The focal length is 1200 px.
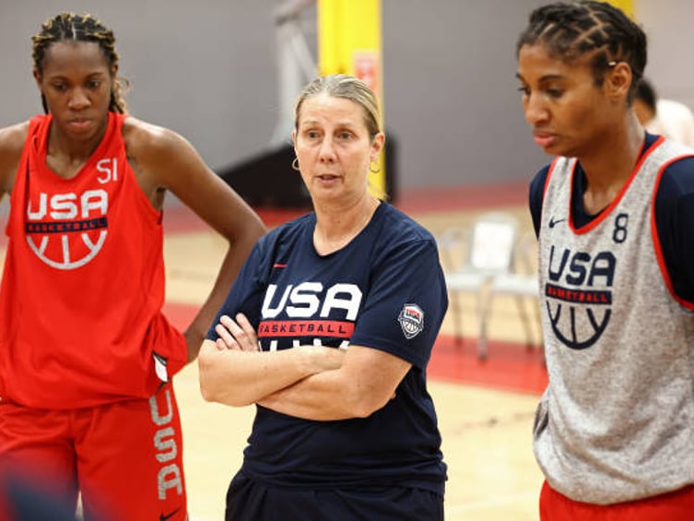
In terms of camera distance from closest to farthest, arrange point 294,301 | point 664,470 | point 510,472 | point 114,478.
point 664,470
point 294,301
point 114,478
point 510,472

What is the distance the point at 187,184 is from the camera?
3442 millimetres

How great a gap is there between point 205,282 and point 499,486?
730cm

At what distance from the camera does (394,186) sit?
61.9 feet

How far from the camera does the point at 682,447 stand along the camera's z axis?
6.96 feet

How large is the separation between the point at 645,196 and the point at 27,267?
72.0 inches

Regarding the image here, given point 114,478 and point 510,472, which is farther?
point 510,472

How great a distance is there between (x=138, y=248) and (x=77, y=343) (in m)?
0.31

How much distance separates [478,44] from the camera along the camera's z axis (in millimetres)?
23517

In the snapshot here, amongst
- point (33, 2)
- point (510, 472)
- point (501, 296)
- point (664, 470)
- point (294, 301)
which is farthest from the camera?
point (33, 2)

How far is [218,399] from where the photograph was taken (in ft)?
9.24

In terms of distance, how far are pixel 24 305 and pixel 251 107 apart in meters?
17.9

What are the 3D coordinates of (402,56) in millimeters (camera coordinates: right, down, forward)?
(1038, -3826, 22608)

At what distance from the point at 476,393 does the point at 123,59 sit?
12.9 m

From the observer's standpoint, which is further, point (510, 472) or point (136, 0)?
point (136, 0)

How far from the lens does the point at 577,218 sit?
2.26 meters

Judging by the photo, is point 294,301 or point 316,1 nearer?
point 294,301

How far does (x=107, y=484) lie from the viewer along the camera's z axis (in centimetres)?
321

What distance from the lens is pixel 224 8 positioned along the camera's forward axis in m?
20.4

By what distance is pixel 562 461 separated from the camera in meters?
2.26

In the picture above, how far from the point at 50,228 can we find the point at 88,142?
265mm

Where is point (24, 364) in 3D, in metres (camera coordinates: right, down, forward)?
(-0.88, 0.29, 3.28)

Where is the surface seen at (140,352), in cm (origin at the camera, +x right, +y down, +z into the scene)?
(-56, 25, 324)
